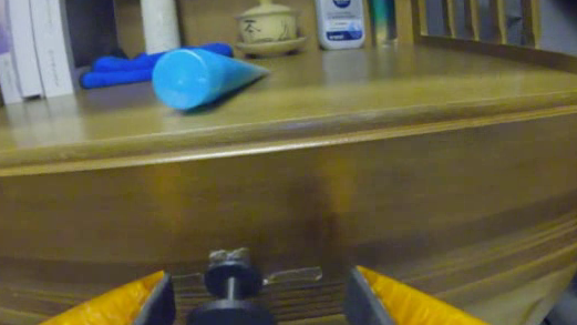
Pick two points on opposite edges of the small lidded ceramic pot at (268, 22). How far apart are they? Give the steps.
Real size ≈ 7.1 cm
Opposite edges: (237, 26), (300, 26)
Apparent size = 300 − 237 = 63 px
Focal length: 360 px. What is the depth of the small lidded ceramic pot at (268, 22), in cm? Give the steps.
Depth = focal length × real size ÷ apparent size = 360 × 7.1 ÷ 63 = 40.6 cm
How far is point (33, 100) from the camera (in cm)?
31.4
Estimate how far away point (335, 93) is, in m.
0.173
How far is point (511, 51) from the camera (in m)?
0.255
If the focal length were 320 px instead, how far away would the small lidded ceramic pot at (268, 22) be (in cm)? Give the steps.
Depth = focal length × real size ÷ apparent size = 320 × 7.1 ÷ 63 = 36.1 cm
